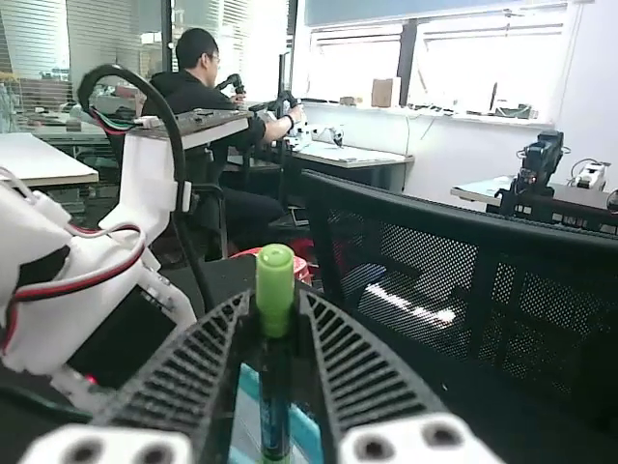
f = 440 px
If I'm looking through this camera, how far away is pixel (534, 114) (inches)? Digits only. 84.9
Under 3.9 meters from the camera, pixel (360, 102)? yes
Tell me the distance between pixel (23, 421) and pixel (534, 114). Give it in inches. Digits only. 92.8
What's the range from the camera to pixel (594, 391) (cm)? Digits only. 41.8
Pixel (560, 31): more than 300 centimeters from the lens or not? no
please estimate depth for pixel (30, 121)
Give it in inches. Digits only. 107.4
